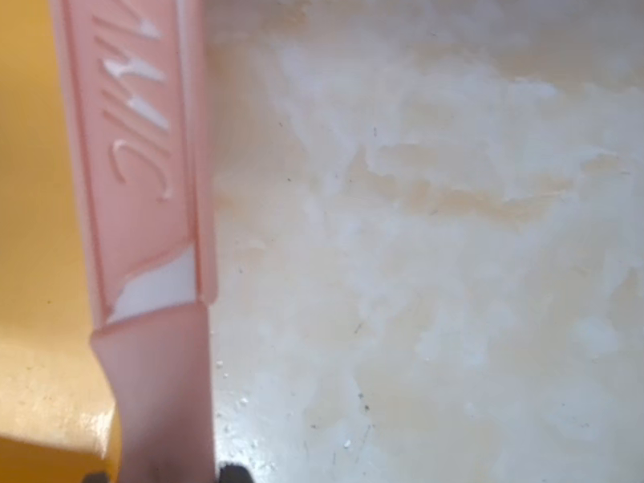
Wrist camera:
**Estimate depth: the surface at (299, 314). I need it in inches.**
9.2

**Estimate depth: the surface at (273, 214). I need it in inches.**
8.9

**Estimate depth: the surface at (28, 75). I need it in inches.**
7.8

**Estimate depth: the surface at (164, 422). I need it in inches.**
3.4

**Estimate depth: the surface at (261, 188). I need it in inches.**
8.8

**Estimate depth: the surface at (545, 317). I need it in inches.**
9.9

